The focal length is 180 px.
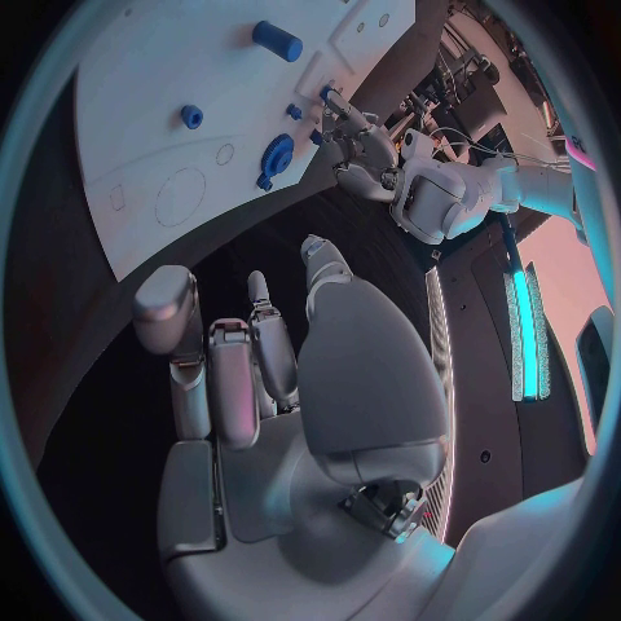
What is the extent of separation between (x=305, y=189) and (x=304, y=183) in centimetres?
4.9

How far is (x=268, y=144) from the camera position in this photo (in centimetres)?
19.5

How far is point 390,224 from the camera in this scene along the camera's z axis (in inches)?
79.22

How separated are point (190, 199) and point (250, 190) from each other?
11.5cm

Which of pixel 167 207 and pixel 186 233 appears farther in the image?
pixel 186 233

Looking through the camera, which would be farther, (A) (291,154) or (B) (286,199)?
(B) (286,199)

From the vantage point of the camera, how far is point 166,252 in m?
0.183

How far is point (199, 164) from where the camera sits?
0.133 metres

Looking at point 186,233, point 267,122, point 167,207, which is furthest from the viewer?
point 186,233

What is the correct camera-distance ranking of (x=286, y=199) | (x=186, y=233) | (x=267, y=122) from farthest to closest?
1. (x=286, y=199)
2. (x=186, y=233)
3. (x=267, y=122)

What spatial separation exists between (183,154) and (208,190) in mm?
66

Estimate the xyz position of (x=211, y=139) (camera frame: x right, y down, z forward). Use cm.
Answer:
(-9.0, -13.1, 12.0)

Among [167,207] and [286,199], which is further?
[286,199]

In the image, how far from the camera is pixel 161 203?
0.122 m

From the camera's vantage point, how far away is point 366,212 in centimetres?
174.6

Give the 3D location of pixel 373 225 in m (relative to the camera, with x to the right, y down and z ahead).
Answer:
(0.751, -0.762, 1.770)

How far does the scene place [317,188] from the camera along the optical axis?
565 millimetres

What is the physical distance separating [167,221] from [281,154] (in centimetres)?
17.1

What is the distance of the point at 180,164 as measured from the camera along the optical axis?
4.46 inches

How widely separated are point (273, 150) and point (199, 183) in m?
0.109

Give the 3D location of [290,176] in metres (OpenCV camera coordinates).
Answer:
(-0.033, -0.229, 0.328)

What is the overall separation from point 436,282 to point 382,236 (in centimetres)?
113.2

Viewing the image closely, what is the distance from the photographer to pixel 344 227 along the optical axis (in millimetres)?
1479
